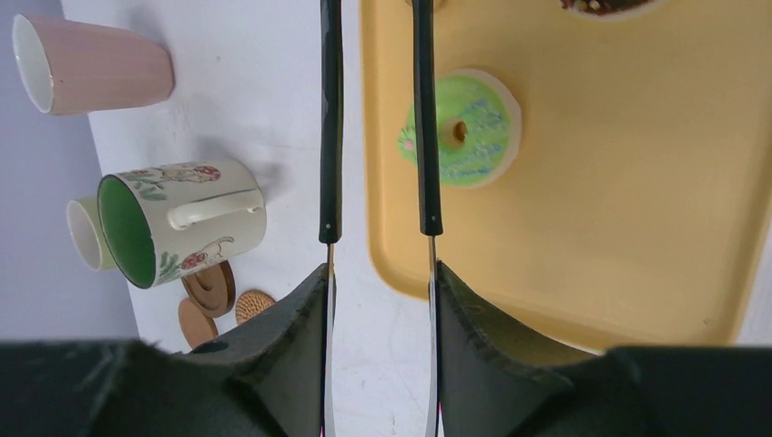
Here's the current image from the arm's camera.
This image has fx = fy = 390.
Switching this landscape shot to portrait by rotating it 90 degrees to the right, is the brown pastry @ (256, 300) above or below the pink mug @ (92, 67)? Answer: Below.
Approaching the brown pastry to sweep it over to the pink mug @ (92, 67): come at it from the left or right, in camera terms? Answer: Right.
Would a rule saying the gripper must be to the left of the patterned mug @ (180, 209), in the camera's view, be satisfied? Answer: No.
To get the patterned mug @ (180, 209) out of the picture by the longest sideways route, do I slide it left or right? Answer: Right.
